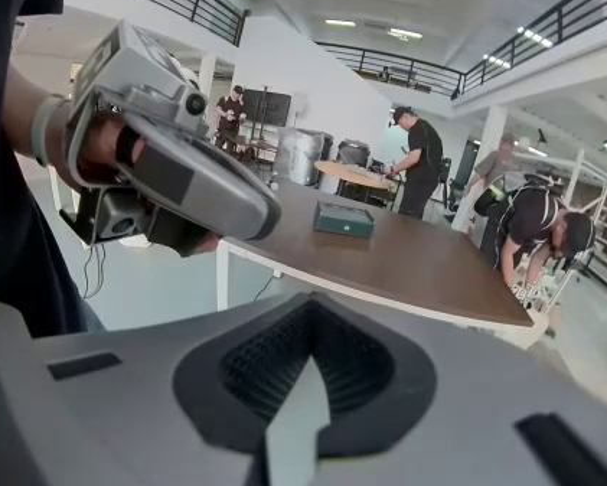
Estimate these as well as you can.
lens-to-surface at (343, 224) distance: 0.89 m
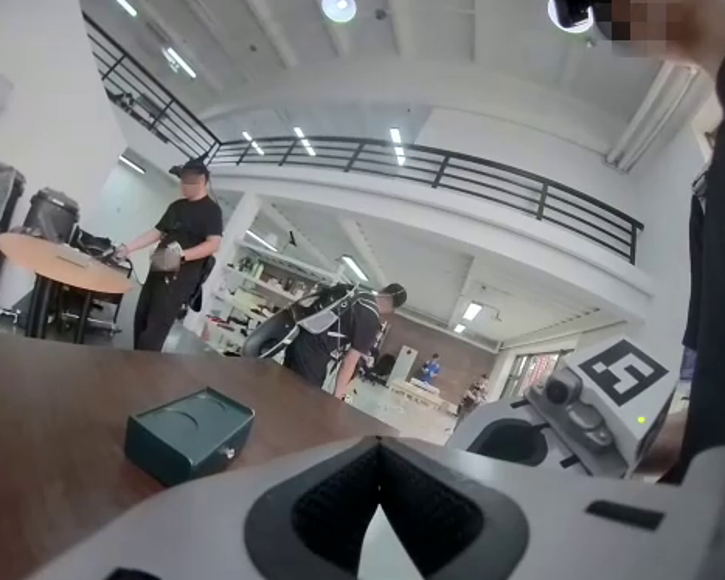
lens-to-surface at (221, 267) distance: 3.30 m
